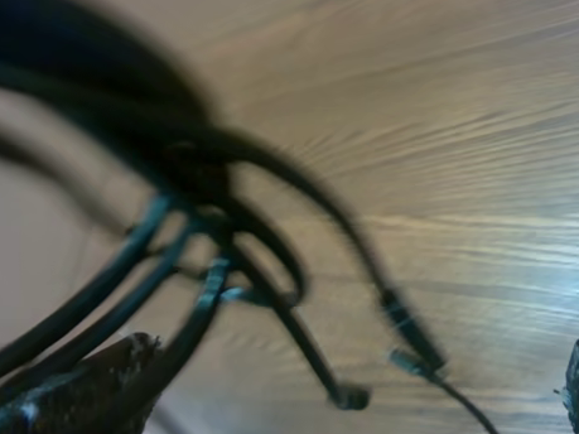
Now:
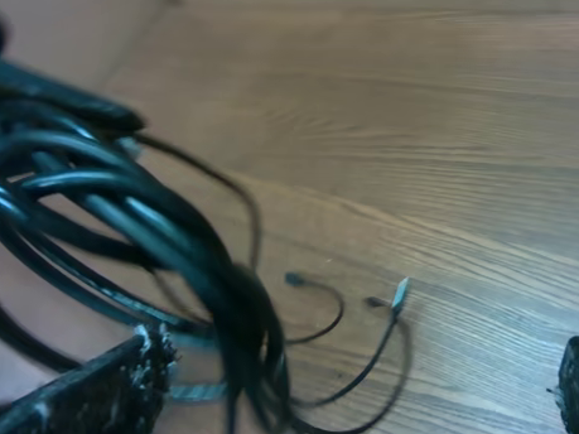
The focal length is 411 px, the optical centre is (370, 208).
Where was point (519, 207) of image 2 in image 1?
[560, 169]
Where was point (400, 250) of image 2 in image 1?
[442, 256]
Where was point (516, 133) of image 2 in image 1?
[531, 83]
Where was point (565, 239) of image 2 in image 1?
out of view
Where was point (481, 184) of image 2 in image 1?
[509, 156]
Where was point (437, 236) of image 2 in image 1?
[477, 229]
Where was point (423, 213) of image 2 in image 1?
[454, 208]
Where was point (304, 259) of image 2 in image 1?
[346, 292]
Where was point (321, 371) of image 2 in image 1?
[398, 410]
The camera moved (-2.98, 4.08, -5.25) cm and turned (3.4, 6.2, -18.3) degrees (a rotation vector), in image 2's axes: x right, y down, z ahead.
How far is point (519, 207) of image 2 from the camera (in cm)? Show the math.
Match in image 1: (560, 169)
Lens distortion: small
Corrected for the turn = (560, 169) rotated by (-3.4, -6.2, 18.3) degrees = (508, 246)
Parallax in y = 246 - 207 = 39 px
Pixels from centre = 246 - 208 = 38 px
Depth = (focal length · move down - pixels from centre · move ahead) / parallax = (411 · 4.08 - 38 · (-5.25)) / 39 = (1676.88 - (-199.5)) / 39 = 1876.38 / 39 = 48.1 cm
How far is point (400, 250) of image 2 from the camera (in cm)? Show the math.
Match in image 1: (442, 256)
Lens distortion: small
Corrected for the turn = (442, 256) rotated by (-3.4, -6.2, 18.3) degrees = (376, 293)
Parallax in y = 293 - 250 = 43 px
Pixels from centre = 293 - 208 = 85 px
Depth = (focal length · move down - pixels from centre · move ahead) / parallax = (411 · 4.08 - 85 · (-5.25)) / 43 = (1676.88 - (-446.25)) / 43 = 2123.13 / 43 = 49.4 cm
